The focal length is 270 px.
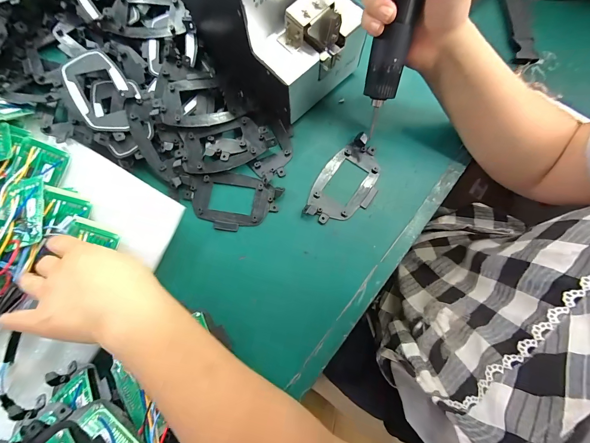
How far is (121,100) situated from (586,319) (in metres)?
0.47

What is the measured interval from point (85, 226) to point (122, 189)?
5.5 centimetres

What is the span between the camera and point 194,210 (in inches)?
13.09

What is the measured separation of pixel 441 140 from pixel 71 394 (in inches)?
19.66

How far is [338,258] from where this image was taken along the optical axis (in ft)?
1.05

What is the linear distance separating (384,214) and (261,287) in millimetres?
170

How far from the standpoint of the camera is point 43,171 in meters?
0.32

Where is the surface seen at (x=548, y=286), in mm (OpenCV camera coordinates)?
(208, 53, 224)

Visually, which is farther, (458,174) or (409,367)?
(458,174)

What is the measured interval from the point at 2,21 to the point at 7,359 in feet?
1.43

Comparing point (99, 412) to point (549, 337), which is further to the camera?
point (99, 412)

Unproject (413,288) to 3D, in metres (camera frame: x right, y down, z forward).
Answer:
(0.169, 0.096, 0.387)

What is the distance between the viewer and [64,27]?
15.08 inches

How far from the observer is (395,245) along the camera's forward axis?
0.32 meters

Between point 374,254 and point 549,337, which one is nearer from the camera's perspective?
point 549,337

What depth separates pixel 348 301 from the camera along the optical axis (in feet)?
1.01

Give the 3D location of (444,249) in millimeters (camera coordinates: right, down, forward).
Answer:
(230, 43, 418)

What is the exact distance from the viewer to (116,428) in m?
0.24

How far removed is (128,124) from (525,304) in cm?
44.9

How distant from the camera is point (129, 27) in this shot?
356 mm

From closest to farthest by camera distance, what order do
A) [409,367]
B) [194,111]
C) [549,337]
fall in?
[549,337] < [409,367] < [194,111]

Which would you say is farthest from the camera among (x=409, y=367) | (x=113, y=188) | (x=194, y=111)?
(x=194, y=111)

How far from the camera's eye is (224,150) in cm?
33.8
